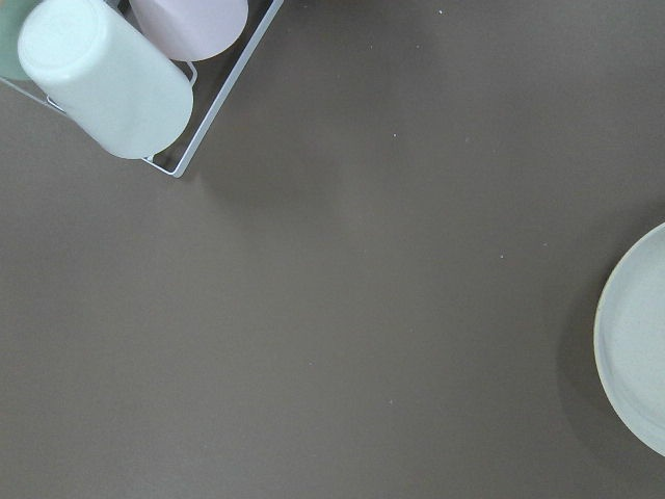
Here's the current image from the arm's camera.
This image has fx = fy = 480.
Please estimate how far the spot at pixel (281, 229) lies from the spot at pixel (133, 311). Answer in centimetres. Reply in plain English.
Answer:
That's roughly 14.4 centimeters.
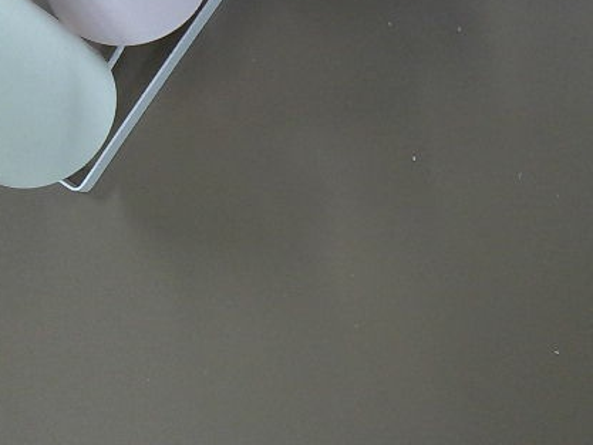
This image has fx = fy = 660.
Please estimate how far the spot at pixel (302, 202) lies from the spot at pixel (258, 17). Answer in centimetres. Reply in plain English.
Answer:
That's roughly 10.7 centimeters.
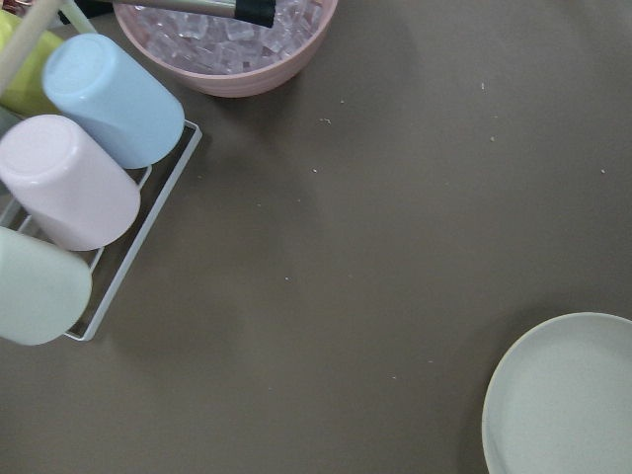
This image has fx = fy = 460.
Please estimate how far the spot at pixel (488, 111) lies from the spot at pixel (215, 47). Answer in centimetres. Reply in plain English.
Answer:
That's roughly 27.5 centimeters.
